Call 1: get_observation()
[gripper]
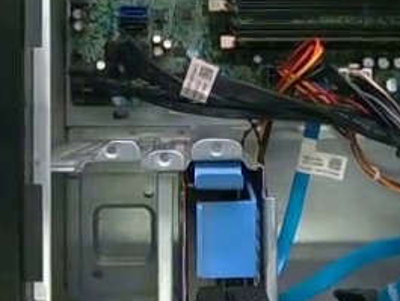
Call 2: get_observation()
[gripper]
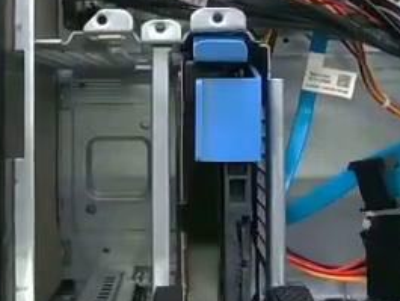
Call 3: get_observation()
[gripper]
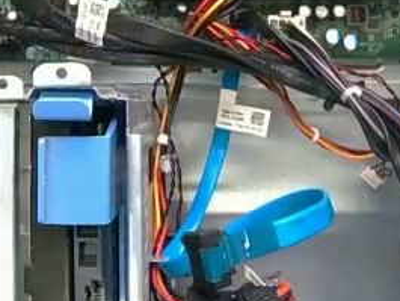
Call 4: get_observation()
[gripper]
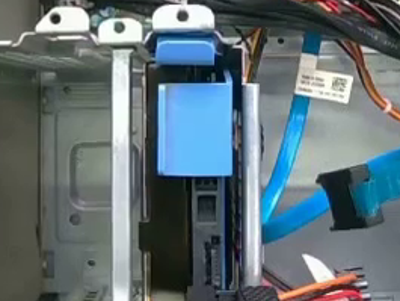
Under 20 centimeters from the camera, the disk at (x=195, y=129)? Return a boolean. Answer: True
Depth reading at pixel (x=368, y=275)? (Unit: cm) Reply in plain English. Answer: Around 33.5 centimeters.
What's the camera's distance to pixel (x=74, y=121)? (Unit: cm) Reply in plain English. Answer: 32.3 centimeters or so.
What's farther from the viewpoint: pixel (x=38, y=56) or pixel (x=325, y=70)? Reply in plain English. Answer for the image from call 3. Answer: My answer is pixel (x=38, y=56).
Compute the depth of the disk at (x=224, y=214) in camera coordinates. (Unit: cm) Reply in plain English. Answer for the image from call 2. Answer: 19.6 centimeters from the camera.
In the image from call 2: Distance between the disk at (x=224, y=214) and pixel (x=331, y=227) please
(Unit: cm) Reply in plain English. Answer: 17.4 centimeters
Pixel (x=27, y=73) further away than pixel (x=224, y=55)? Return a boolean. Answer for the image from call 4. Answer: True
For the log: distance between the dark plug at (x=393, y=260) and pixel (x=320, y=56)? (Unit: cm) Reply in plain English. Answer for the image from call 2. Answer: Somewhere around 13.4 centimeters.
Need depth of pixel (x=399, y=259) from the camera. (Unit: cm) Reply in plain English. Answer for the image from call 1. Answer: Somewhere near 37.7 centimeters.
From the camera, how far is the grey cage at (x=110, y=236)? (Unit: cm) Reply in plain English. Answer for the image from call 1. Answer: 36.7 centimeters, roughly.
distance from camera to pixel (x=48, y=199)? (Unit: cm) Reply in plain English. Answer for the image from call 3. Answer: The camera is 18.0 centimeters from pixel (x=48, y=199).
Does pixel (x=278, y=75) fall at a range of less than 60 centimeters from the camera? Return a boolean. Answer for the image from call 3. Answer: True
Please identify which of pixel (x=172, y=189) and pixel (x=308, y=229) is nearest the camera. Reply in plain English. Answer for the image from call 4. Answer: Pixel (x=172, y=189), I think.
